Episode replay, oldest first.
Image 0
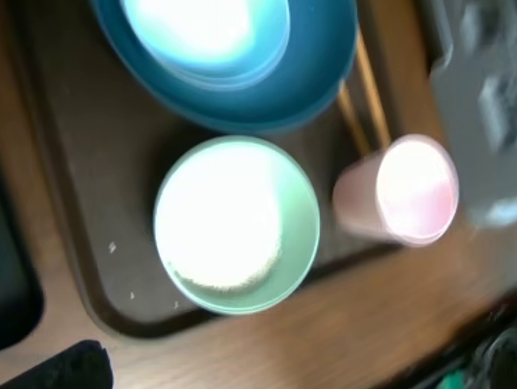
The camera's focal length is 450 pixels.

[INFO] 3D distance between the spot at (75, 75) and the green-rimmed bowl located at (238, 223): 0.156 m
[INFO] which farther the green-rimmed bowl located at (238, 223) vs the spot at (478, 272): the spot at (478, 272)
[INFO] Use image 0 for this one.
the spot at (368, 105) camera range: 0.421 m
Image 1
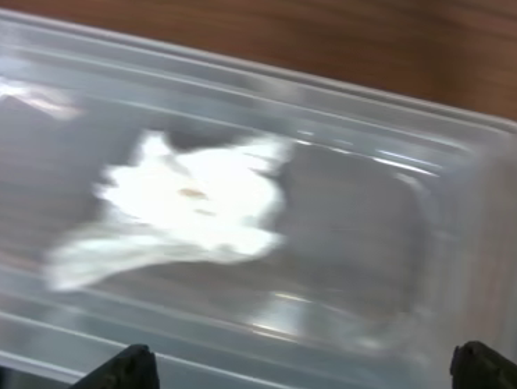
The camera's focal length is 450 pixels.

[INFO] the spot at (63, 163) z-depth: 0.289 m
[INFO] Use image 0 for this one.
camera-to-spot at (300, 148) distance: 0.391 m
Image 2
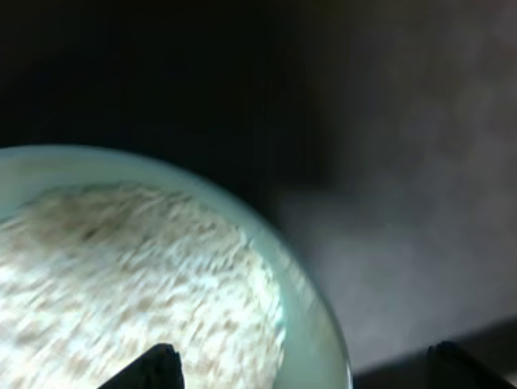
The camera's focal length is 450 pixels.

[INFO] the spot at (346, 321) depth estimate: 0.141 m
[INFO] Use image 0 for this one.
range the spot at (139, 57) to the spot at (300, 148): 0.148 m
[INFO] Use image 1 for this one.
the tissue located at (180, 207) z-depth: 0.272 m
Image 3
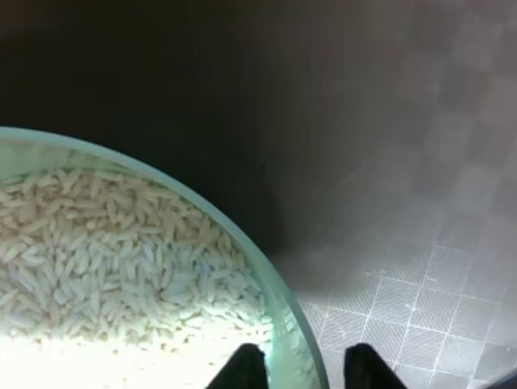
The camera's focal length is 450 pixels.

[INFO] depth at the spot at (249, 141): 0.118 m
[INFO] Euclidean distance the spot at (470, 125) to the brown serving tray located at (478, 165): 0.011 m
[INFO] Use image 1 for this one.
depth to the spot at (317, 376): 0.253 m
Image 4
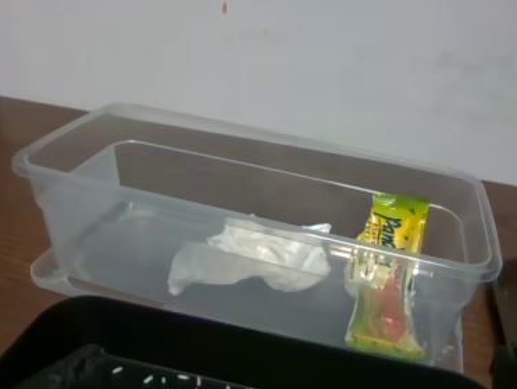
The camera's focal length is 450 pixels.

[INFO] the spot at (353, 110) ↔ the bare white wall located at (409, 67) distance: 0.086 m
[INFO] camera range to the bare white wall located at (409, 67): 0.540 m
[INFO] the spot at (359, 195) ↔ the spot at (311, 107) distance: 0.248 m
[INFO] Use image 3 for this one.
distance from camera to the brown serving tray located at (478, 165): 0.116 m
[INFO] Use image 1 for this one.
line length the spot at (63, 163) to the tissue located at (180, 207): 0.080 m
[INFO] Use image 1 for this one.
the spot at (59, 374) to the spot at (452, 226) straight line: 0.248 m
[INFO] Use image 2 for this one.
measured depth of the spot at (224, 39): 0.123 m
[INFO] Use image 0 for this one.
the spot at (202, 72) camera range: 0.360 m
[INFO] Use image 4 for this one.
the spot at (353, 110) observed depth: 0.581 m
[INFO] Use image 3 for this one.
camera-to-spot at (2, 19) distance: 0.116 m
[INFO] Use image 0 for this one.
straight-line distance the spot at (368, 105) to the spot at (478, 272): 0.212 m
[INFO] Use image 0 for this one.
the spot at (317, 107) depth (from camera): 0.347 m
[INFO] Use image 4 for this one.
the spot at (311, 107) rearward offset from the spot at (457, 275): 0.354 m
